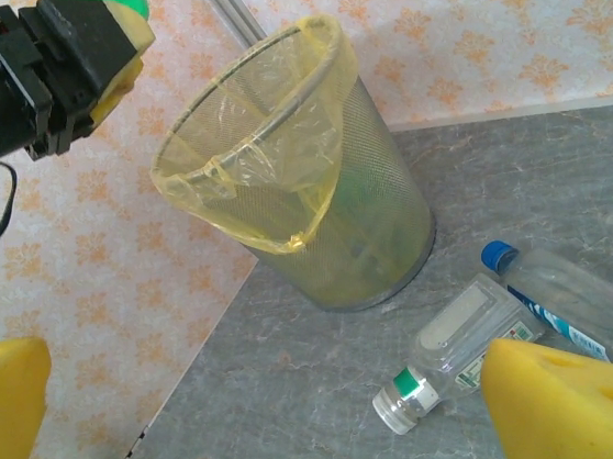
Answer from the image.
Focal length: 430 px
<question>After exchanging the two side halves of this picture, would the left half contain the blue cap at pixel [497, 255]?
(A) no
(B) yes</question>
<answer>B</answer>
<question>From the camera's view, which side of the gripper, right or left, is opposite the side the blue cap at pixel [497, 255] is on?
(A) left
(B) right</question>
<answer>A</answer>
